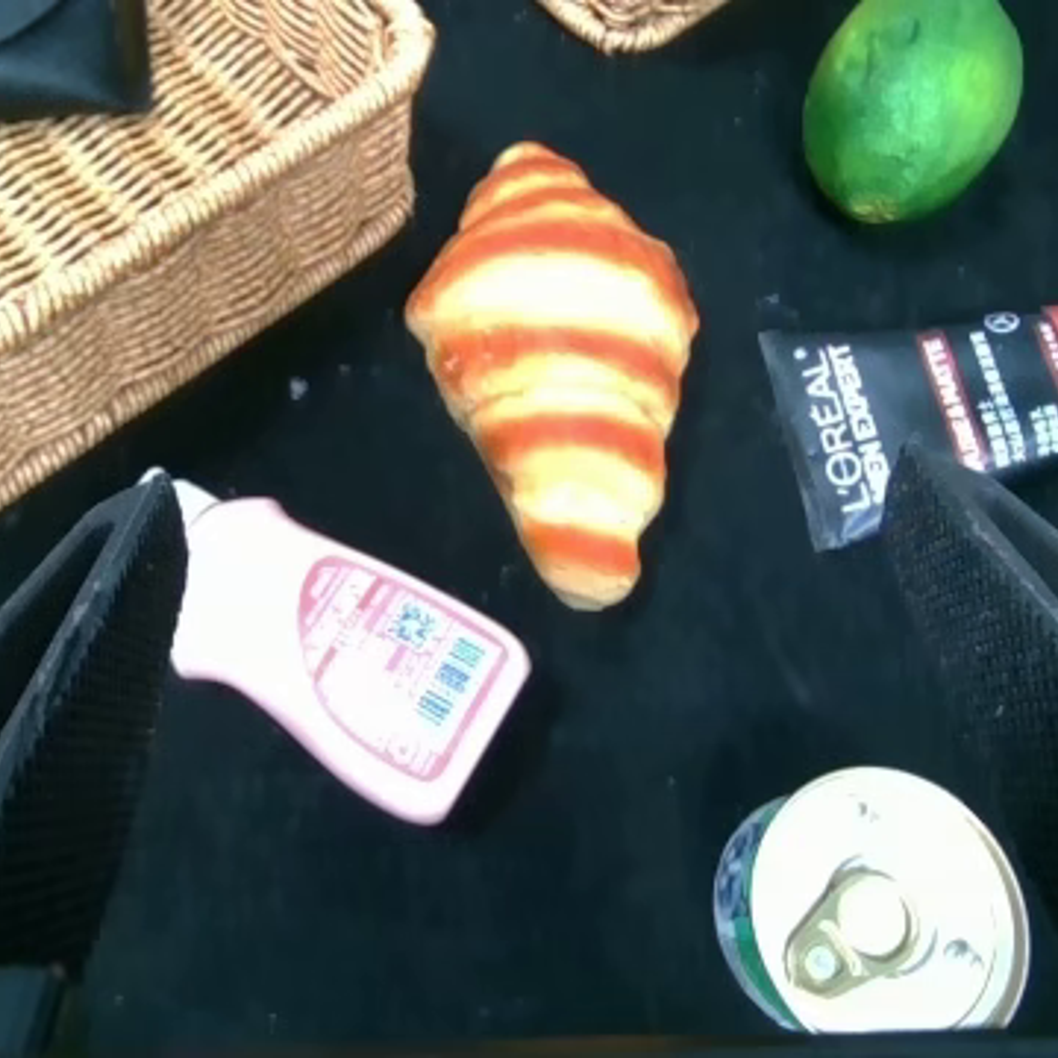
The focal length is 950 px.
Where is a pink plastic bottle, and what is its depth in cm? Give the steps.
Location: (380, 671)
Edges: (273, 715), (364, 557)
Apparent span = sqrt((364 - 273)**2 + (715 - 557)**2) = 182 px
Actual span ~ 4.5 cm
Distance from the camera = focal length * actual span / apparent span = 950 * 4.5 / 182 = 23.5 cm
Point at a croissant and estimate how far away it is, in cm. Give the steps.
Location: (551, 318)
Edges: (466, 428), (692, 303)
Apparent span = sqrt((692 - 466)**2 + (428 - 303)**2) = 258 px
Actual span ~ 7.6 cm
Distance from the camera = focal length * actual span / apparent span = 950 * 7.6 / 258 = 28.0 cm
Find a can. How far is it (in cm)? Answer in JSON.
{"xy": [865, 891], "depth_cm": 22.1}
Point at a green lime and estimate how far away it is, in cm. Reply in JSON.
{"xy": [918, 86], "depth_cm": 29.0}
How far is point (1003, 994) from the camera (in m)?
0.213
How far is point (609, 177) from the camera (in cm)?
33.4
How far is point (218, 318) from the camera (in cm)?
27.8
